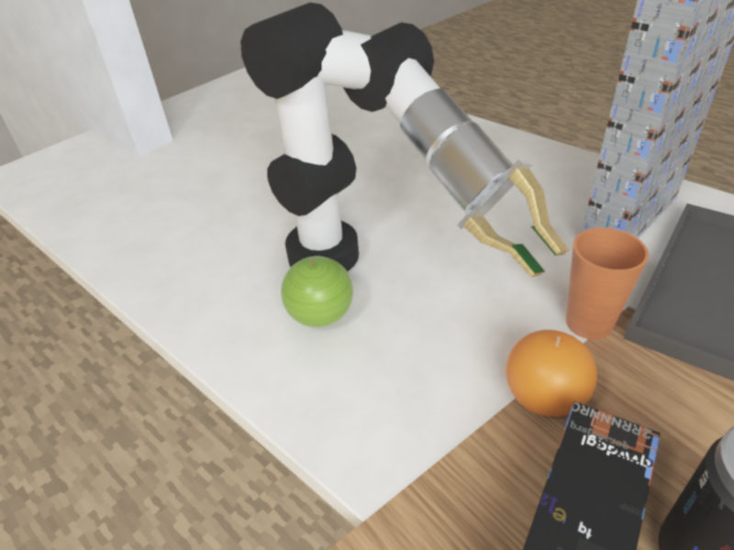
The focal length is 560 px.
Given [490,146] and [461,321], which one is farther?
[461,321]

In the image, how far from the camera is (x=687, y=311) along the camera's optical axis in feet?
1.998

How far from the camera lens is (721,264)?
66.3 cm

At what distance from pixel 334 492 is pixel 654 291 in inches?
16.60

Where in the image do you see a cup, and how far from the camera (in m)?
(602, 285), 0.532 m

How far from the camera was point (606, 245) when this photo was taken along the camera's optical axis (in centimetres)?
57.3

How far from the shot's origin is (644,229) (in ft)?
2.353

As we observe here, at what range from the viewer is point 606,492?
391 mm

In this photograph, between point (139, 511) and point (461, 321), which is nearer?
point (461, 321)

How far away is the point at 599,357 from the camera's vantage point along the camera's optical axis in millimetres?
572

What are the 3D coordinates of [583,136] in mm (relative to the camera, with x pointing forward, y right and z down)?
(2348, 908, -584)

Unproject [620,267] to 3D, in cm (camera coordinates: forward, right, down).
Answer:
(57.4, 26.1, -0.8)

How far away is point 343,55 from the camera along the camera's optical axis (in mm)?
543

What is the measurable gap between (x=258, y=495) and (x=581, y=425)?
959mm

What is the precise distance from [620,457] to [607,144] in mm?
357

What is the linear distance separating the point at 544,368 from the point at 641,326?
0.601ft

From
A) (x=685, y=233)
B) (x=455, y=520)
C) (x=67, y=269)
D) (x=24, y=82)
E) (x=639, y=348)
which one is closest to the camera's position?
(x=455, y=520)

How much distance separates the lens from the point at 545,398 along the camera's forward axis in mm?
483
